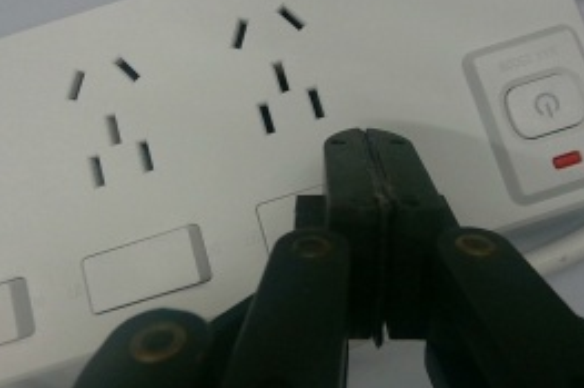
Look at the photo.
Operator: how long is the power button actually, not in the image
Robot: That's around 2 cm.
